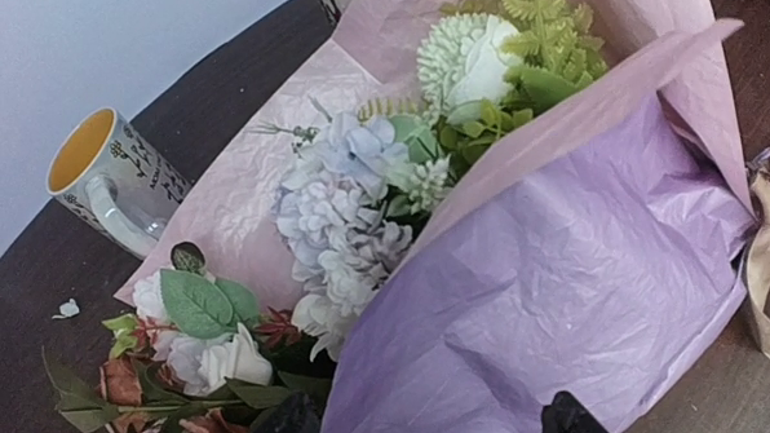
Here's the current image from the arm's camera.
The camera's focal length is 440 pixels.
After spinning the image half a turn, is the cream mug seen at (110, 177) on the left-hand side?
No.

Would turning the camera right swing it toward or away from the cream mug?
Away from.

